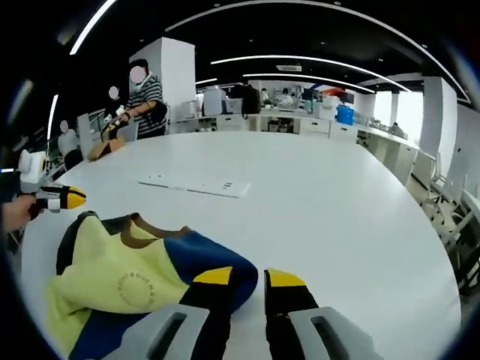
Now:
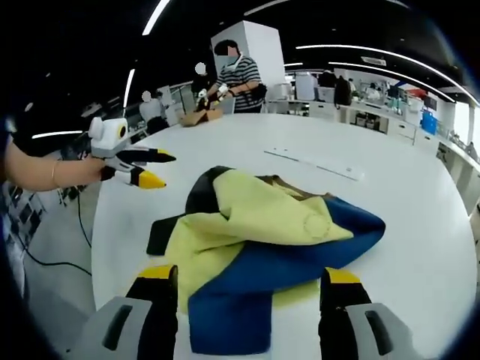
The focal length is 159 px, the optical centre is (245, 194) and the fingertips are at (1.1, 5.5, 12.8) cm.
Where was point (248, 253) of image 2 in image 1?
[94, 319]
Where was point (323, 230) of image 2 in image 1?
[146, 296]
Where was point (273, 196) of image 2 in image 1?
[101, 251]
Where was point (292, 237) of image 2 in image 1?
[113, 306]
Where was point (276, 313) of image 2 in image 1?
out of view
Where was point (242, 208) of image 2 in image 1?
[75, 269]
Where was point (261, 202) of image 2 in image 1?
[91, 259]
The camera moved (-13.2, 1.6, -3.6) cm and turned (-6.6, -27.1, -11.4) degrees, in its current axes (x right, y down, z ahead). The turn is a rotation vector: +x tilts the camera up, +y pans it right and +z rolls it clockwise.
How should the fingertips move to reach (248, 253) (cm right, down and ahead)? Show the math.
Match in image 1: (94, 319)
Lens distortion: too large to triangulate
Estimated depth ≈ 19.0 cm
Right of the camera ≈ 0.4 cm
Down from the camera ≈ 7.4 cm
From the fingertips = (right, down, depth) - fingertips = (0.4, 7.4, 19.0) - (1.1, 5.5, 12.8) = (-0.7, 1.9, 6.2) cm
If I closed now, would that point be between the fingertips? no
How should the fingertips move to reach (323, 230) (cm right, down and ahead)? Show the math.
Match in image 1: (146, 296)
Lens distortion: too large to triangulate
Estimated depth ≈ 17.1 cm
Right of the camera ≈ 9.3 cm
Down from the camera ≈ 4.4 cm
From the fingertips = (right, down, depth) - fingertips = (9.3, 4.4, 17.1) - (1.1, 5.5, 12.8) = (8.2, -1.1, 4.3) cm
If I closed now, would that point be between the fingertips? no
